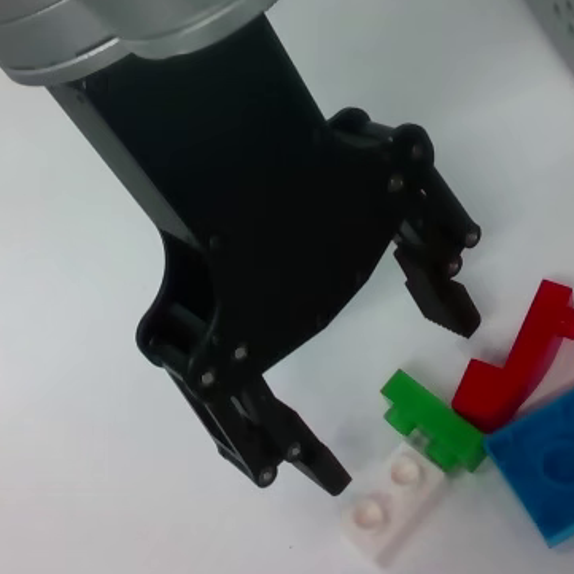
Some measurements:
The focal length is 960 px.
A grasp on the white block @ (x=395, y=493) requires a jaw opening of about 2.0 centimeters.
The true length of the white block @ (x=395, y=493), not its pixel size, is 3.2 centimeters.
